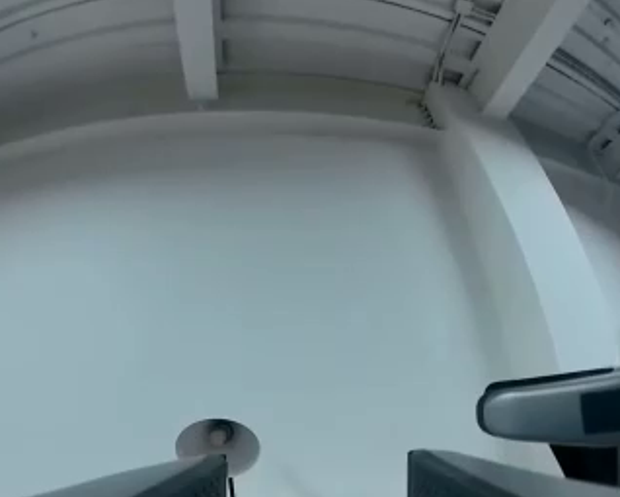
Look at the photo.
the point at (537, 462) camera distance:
31.5 in
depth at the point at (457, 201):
58.6 in
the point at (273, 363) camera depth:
37.1 in
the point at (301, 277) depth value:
44.2 in
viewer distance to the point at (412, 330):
42.4 in
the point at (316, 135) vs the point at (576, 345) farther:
the point at (316, 135)
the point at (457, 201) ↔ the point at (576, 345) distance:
35.5 in
